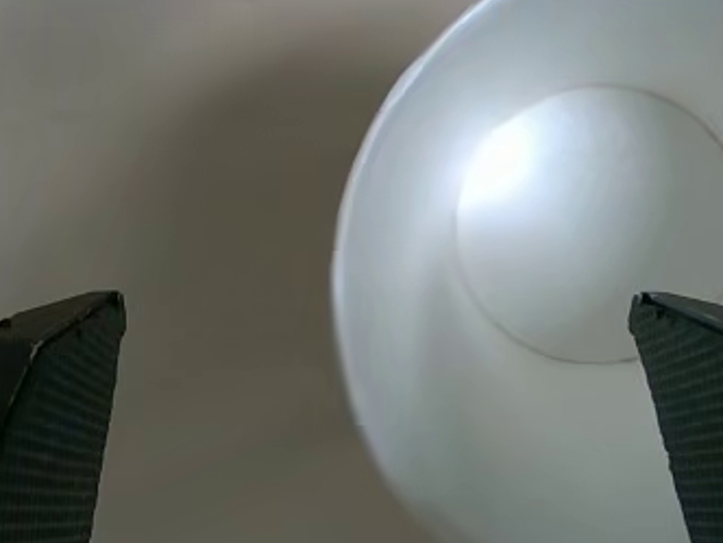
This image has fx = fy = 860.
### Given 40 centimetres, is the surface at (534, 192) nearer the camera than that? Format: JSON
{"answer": true}

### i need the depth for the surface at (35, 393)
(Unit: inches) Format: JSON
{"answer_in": 2.8}

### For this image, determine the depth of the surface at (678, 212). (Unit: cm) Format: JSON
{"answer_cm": 17.1}

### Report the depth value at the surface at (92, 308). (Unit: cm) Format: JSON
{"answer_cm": 9.2}

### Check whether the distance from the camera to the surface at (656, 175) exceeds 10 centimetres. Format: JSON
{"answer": true}

